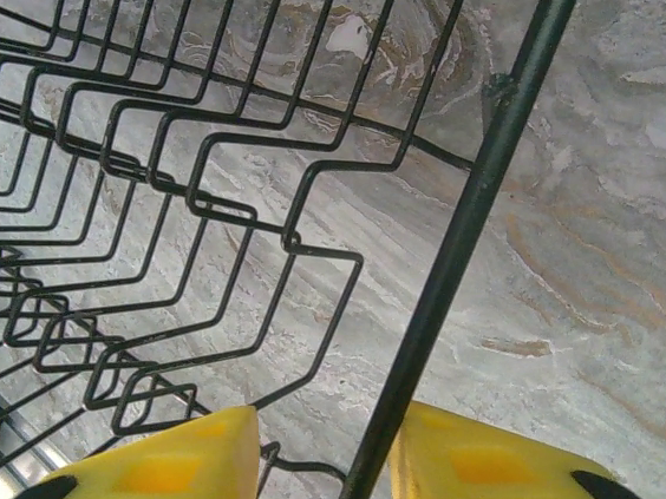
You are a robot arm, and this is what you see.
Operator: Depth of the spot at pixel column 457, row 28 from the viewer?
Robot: 7.3 inches
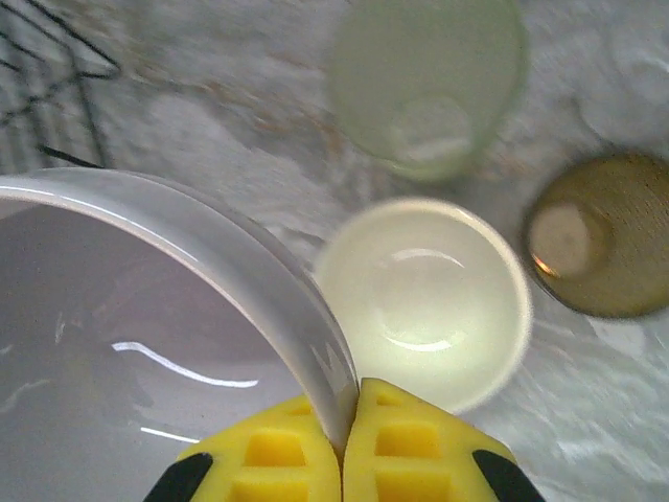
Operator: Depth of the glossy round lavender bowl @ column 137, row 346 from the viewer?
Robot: 5.3 inches
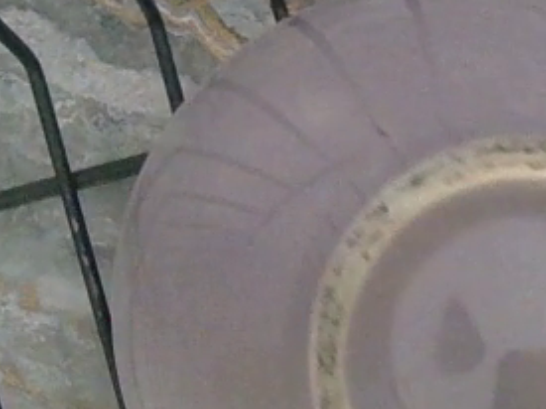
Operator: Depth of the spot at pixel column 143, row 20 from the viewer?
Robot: 7.0 inches
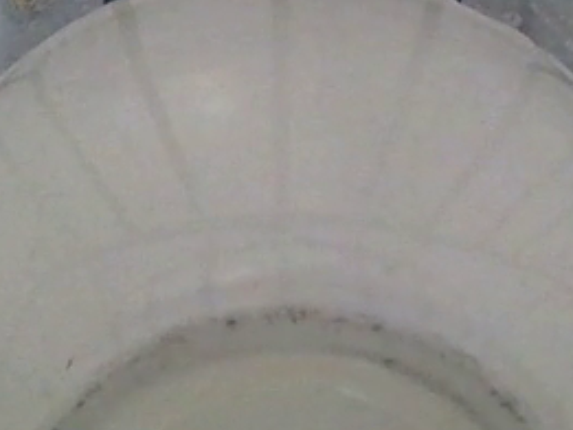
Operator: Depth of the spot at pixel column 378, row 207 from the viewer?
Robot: 3.0 inches
